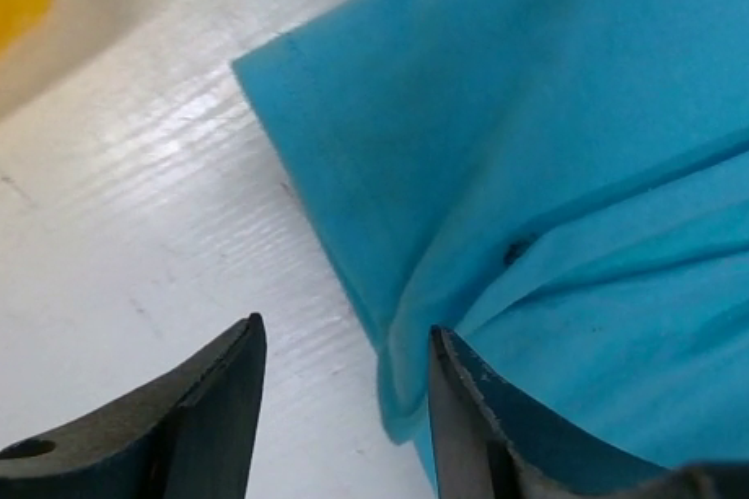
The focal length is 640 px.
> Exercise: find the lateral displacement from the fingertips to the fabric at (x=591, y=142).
Lining my fingers up with the fabric takes a sideways move of 7.1 cm right.
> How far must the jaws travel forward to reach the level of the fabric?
The along-axis distance from the fingertips to the fabric works out to 6.6 cm.
